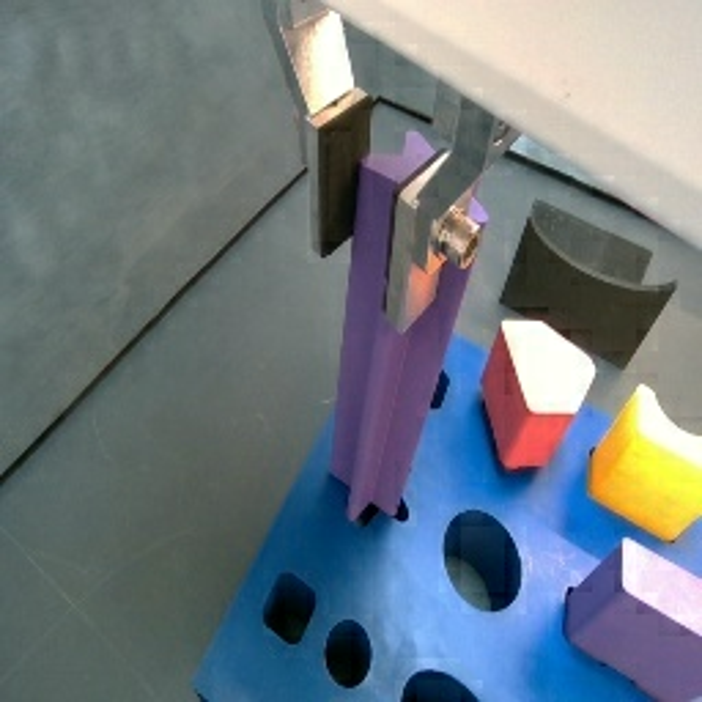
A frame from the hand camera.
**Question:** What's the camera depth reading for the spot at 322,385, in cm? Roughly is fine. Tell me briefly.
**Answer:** About 35 centimetres from the camera.

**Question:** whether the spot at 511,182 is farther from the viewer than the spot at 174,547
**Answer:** Yes

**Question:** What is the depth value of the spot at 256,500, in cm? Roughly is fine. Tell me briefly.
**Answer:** Maybe 29 centimetres.

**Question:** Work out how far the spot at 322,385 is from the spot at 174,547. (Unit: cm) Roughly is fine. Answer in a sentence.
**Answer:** It comes to 14 centimetres.

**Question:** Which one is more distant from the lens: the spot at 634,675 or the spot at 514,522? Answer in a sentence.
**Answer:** That would be the spot at 514,522.

